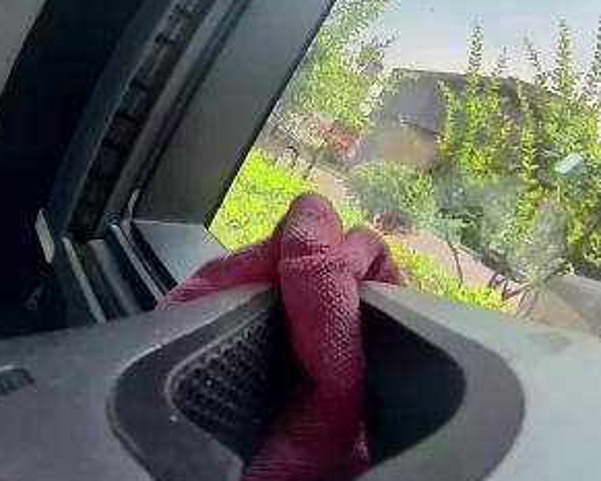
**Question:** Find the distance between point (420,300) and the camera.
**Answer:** 9.4 centimetres

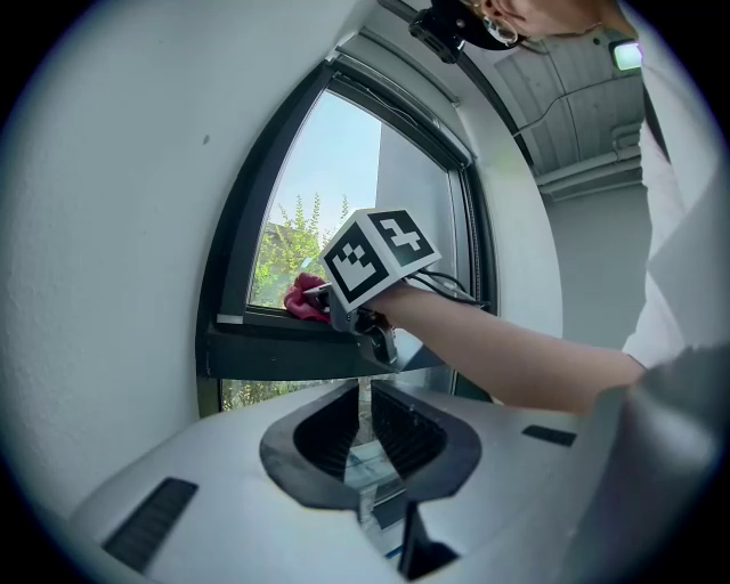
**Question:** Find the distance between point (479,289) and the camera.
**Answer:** 54.0 centimetres

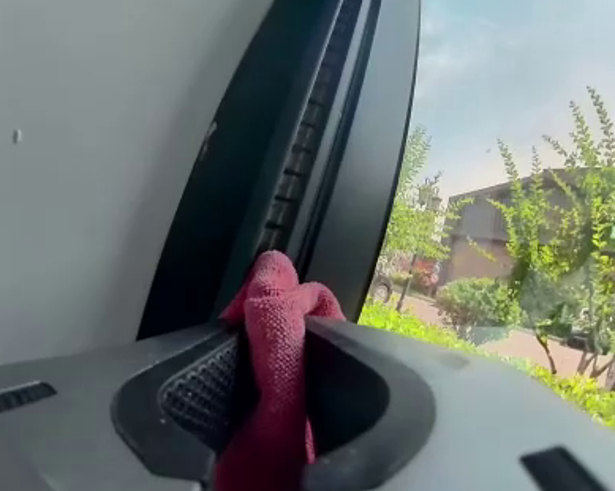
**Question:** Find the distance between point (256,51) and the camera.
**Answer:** 12.6 centimetres

